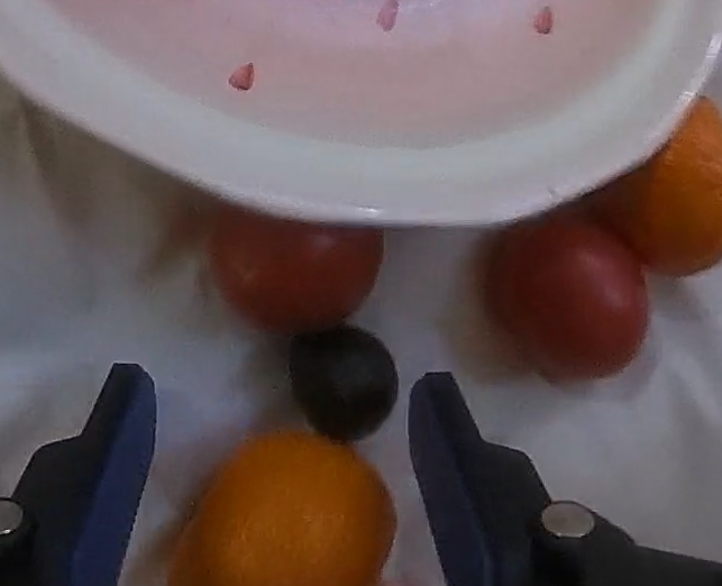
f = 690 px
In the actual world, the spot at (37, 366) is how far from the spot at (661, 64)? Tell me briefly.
roughly 5.5 inches
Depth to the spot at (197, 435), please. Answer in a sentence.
The spot at (197, 435) sits about 5.0 inches away.
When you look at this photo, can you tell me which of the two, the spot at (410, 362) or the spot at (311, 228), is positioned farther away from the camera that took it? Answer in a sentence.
My answer is the spot at (410, 362).
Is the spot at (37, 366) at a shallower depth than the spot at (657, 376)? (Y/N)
Y
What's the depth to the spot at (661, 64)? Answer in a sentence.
That's 5.3 inches.
